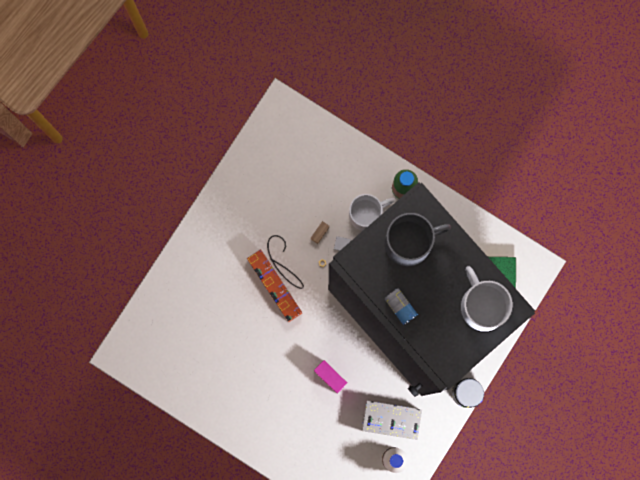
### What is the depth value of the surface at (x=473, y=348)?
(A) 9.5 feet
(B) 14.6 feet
A

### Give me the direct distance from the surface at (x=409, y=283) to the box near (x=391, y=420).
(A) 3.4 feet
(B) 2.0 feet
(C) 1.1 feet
B

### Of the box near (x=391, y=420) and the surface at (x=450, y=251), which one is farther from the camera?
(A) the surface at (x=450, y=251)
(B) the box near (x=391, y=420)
B

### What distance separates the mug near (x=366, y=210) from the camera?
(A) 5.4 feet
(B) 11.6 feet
B

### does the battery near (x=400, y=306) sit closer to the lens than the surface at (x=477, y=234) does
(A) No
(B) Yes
B

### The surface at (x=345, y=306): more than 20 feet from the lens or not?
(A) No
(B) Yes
A

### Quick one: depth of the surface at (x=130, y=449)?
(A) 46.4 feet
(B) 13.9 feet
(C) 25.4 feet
B

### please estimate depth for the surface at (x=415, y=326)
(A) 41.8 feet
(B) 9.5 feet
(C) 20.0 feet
B

